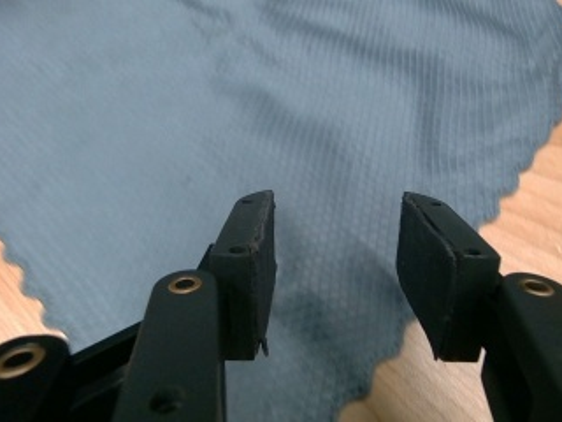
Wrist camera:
point (273, 171)/point (20, 44) farther from lens: point (20, 44)
point (383, 159) depth: 0.131 m
point (334, 146) depth estimate: 0.134 m
farther target (point (420, 315), point (223, 118)): point (223, 118)
distance between point (383, 159) and point (223, 118): 0.060 m
point (309, 192) camera distance: 0.126 m
point (273, 171) → point (420, 315) length: 0.070 m
